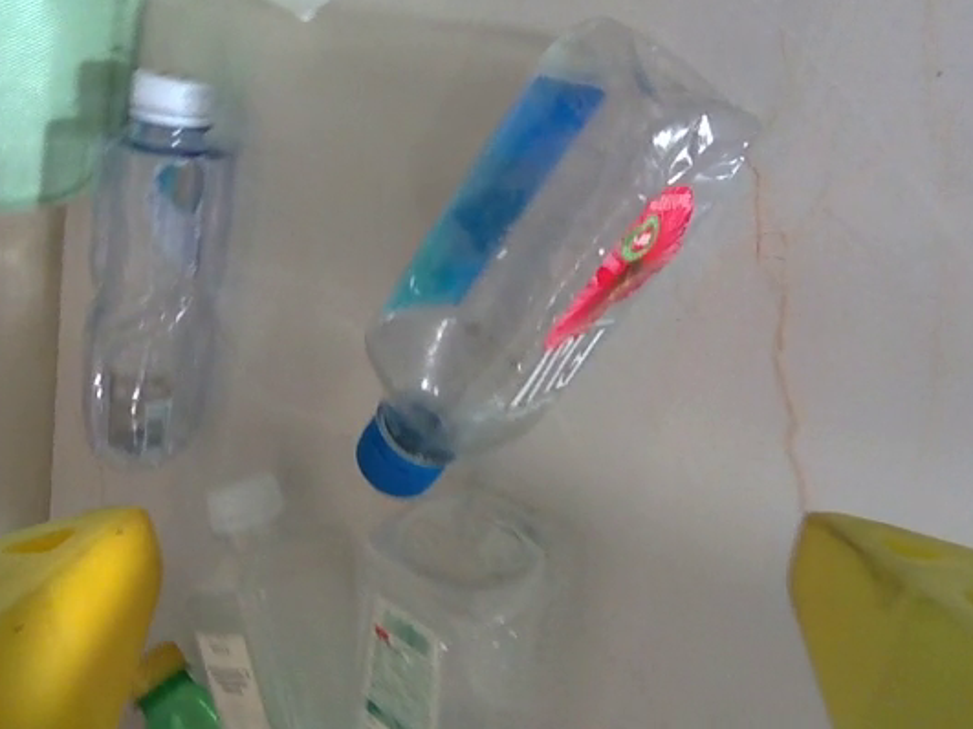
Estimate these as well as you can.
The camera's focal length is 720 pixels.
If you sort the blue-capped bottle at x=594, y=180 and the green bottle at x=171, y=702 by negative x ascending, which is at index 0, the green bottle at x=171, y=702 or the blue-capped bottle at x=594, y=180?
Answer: The blue-capped bottle.
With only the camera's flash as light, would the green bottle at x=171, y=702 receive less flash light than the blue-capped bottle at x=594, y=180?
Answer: Yes.
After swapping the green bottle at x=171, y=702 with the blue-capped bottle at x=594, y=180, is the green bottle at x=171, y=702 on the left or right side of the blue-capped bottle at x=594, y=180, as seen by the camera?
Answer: Right.
